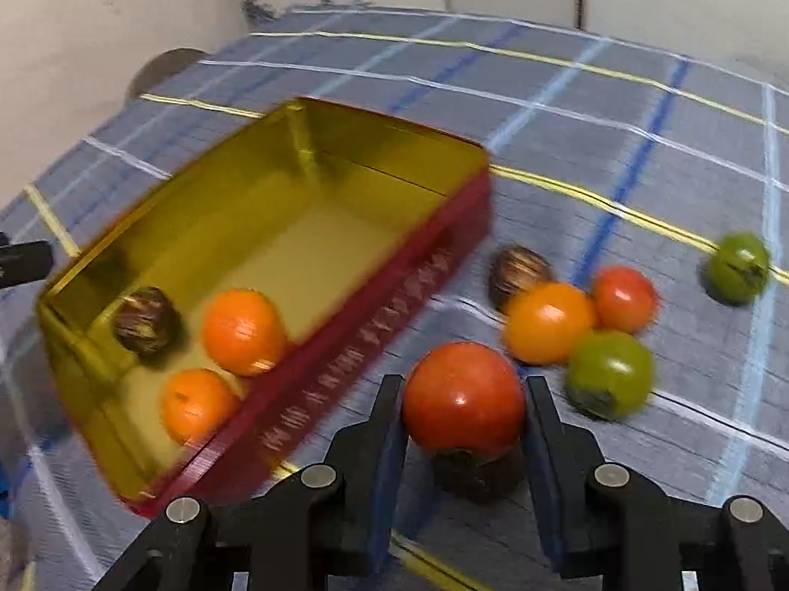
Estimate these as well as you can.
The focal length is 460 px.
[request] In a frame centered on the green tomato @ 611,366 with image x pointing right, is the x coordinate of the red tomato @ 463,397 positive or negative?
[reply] Negative.
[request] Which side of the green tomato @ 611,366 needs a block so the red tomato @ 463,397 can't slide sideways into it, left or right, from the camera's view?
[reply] Left.
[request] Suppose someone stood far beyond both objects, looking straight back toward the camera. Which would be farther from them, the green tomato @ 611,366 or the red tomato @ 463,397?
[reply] The red tomato.
